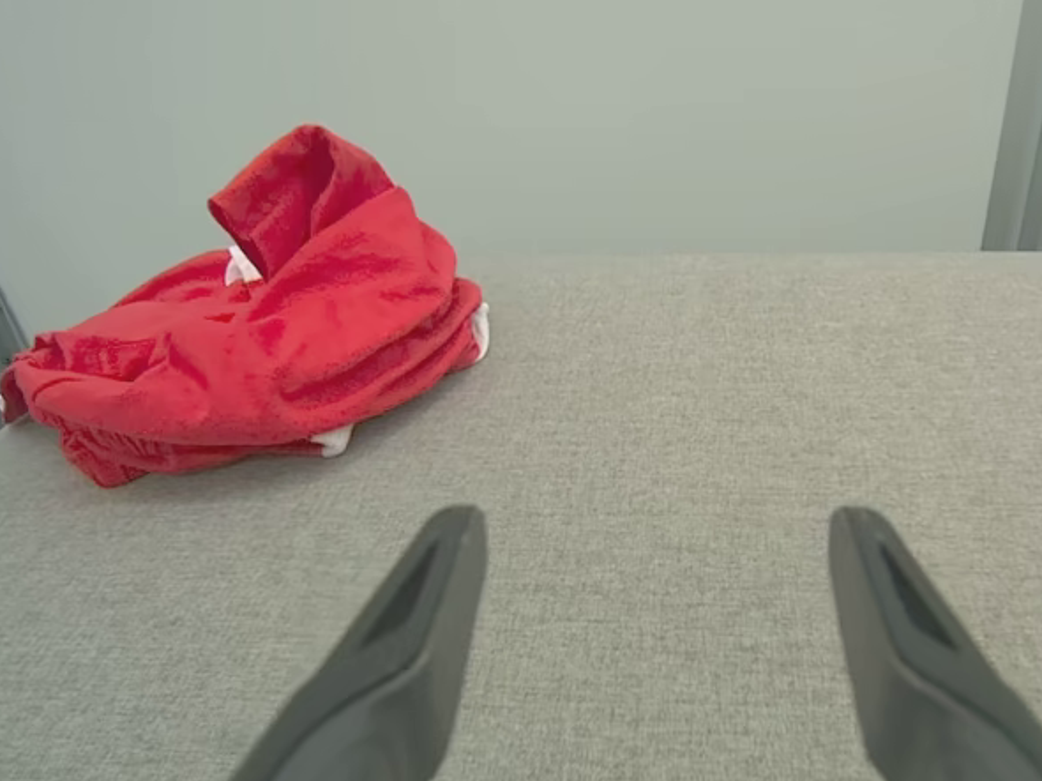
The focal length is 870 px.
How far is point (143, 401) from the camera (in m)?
0.265
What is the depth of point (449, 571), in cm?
9.5
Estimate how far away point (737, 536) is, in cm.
25.2
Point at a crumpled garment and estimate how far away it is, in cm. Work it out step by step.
Position in the image: (258, 327)
Opposite edges: (94, 482), (418, 217)
Span in pixels = √((418 - 94)² + (482 - 217)²) = 419 px
Physical span ≈ 14.6 cm
Depth = focal length · physical span / span in pixels = 870 · 14.6 / 419 = 30.3 cm
